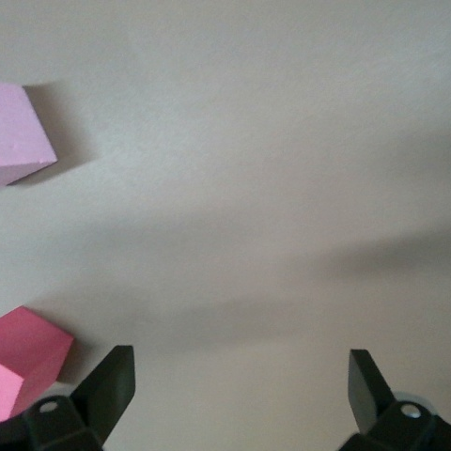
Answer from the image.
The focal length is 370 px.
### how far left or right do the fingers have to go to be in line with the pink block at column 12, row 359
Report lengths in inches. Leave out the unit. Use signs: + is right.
-7.6

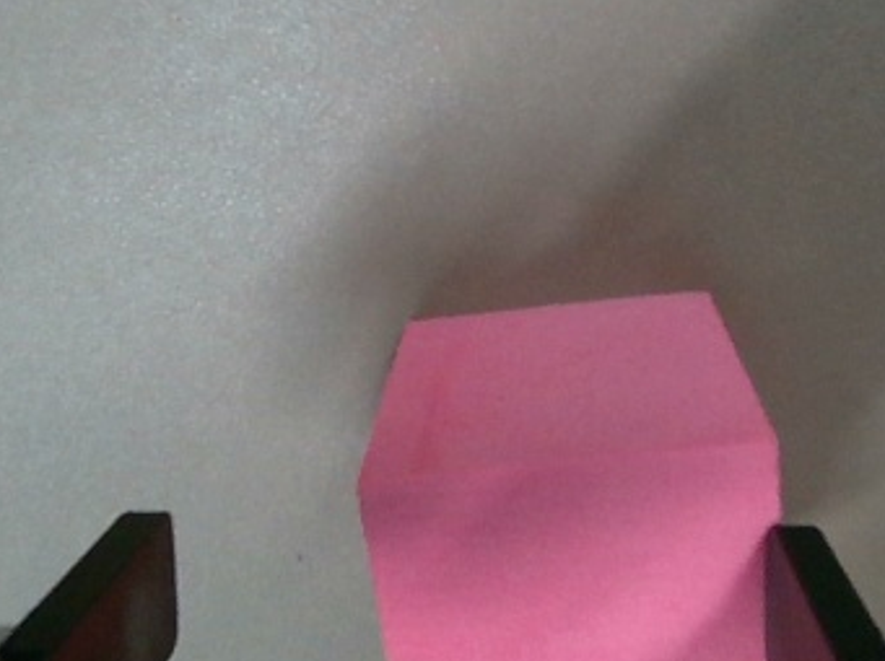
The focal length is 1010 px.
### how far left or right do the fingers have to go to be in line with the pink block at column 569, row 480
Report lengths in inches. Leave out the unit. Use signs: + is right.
0.6

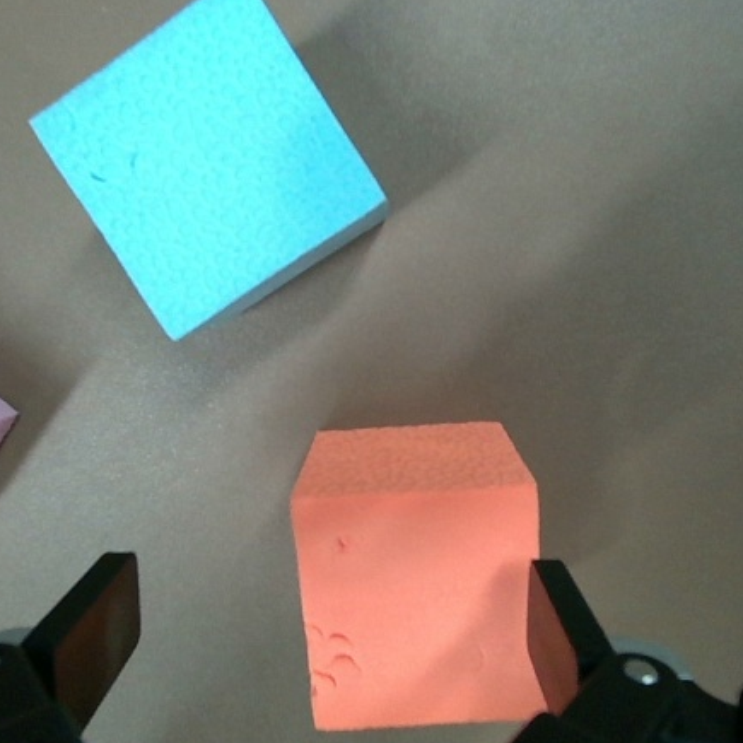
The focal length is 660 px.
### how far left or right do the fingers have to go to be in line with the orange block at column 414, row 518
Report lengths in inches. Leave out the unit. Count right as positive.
0.8

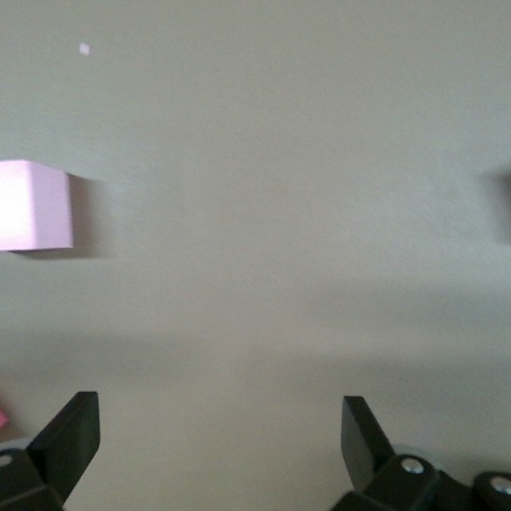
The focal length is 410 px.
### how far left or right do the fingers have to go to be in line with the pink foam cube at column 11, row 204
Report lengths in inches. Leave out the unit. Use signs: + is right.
-6.1

